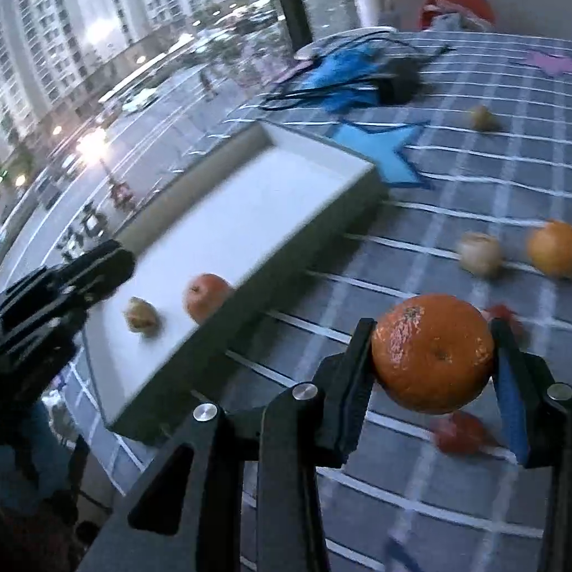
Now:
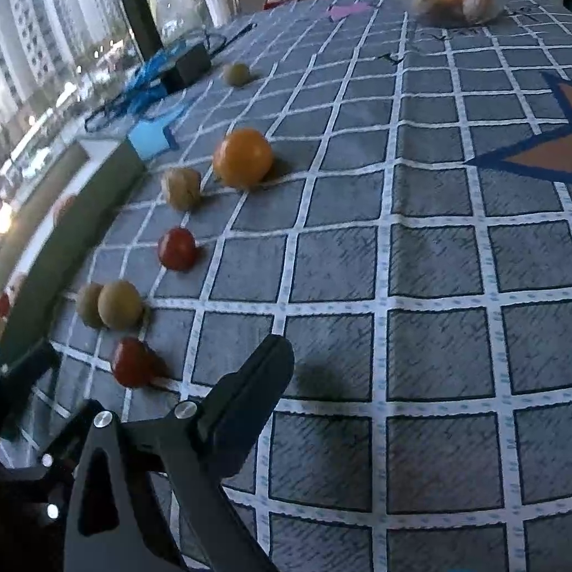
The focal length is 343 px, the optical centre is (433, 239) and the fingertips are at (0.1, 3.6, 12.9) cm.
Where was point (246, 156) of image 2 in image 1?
out of view
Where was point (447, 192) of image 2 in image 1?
out of view
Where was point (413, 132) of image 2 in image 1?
out of view
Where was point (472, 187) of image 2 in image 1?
out of view
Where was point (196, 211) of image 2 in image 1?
[497, 283]
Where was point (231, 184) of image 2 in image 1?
[541, 267]
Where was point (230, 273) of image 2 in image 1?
[558, 359]
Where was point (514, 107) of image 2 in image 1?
out of view
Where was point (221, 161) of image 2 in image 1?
[548, 248]
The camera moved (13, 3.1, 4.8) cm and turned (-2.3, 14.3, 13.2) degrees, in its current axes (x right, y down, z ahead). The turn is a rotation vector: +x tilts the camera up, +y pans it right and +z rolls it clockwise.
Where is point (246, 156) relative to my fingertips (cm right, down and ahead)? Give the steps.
Match in image 1: out of view, so can't triangulate
Depth ~ 15.8 cm
Right of the camera ~ -9.9 cm
Down from the camera ~ -4.3 cm
From the fingertips = (right, down, depth) - fingertips = (-9.9, -4.3, 15.8) - (0.1, 3.6, 12.9) = (-10.0, -7.9, 2.9) cm
Is that point where the fingertips would close? no
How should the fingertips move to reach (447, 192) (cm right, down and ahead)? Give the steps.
Match in image 1: out of view, so can't triangulate
Depth ~ 16.1 cm
Right of the camera = (x - centre x) * depth / focal length = (447 - 433) * 16.1 / 343 = 0.7 cm
Down from the camera = (y - centre y) * depth / focal length = (192 - 239) * 16.1 / 343 = -2.2 cm
From the fingertips = (right, down, depth) - fingertips = (0.7, -2.2, 16.1) - (0.1, 3.6, 12.9) = (0.6, -5.8, 3.2) cm
Is that point where the fingertips would close? no
